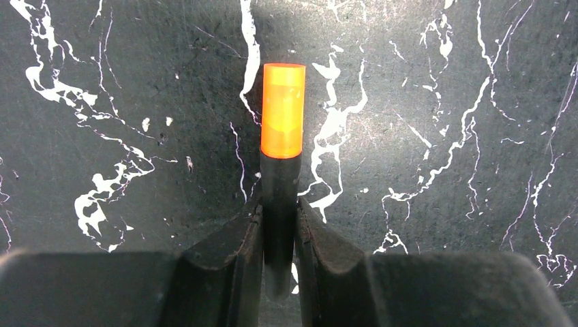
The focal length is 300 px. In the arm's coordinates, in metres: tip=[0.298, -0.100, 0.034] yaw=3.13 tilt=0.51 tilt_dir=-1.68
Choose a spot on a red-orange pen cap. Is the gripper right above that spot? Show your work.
Red-orange pen cap: pixel (283, 76)
Spot straight below the gripper: (278, 201)
Error right in the image ≈ 0.001 m
Error up in the image ≈ 0.063 m
Image right, in the arm's axes = (cos(yaw), sin(yaw)) = (cos(3.13), sin(3.13)) = (-1.000, 0.012)
Image up, in the arm's axes = (-sin(yaw), cos(yaw)) = (-0.012, -1.000)
Move = error right × image right + error up × image up = 0.001 × (-1.000, 0.012) + 0.063 × (-0.012, -1.000) = (-0.002, -0.063) m
Goal = tip + move = (0.298, -0.100) + (-0.002, -0.063) = (0.296, -0.163) m
Length of the move = √((-0.002)² + (-0.063)²) = 0.063 m
Lined up (within 0.02 m)? 0.063 ≥ 0.02, so no
